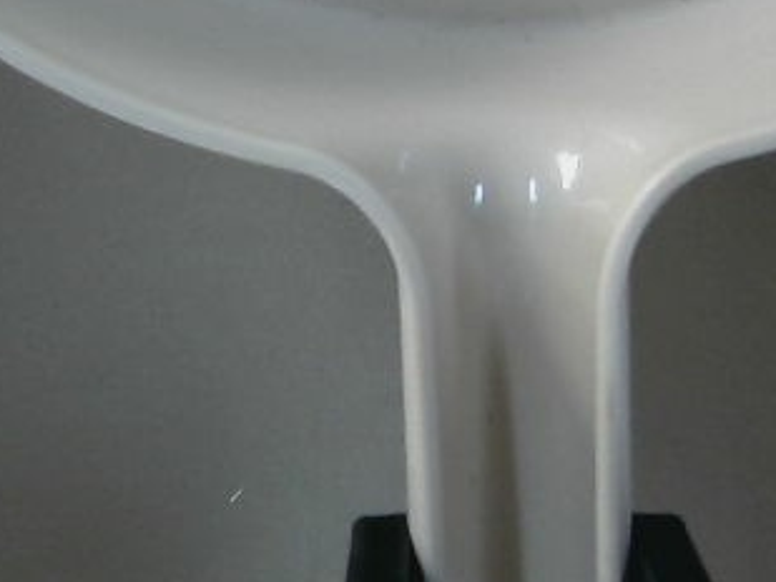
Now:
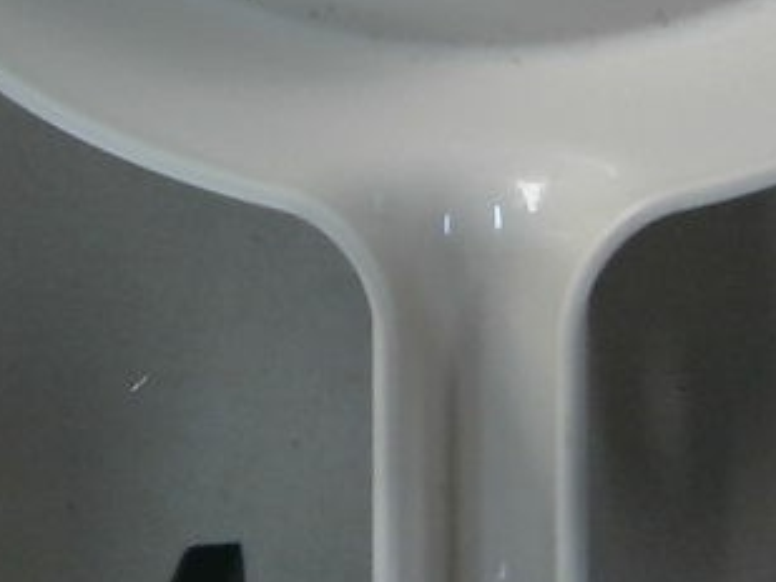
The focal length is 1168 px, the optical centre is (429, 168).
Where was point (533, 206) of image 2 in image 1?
moved
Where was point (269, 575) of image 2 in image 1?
out of view
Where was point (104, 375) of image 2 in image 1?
[215, 483]
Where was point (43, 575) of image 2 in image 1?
out of view
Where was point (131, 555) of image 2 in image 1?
out of view
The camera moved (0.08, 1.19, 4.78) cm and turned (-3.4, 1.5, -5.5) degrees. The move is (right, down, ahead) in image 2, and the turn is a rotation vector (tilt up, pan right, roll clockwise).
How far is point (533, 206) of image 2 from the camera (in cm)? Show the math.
Same point in image 1: it moved, so can't triangulate
Estimated depth ≈ 20.3 cm
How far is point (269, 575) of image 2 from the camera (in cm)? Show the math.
Same point in image 1: out of view, so can't triangulate
Estimated depth ≈ 25.0 cm
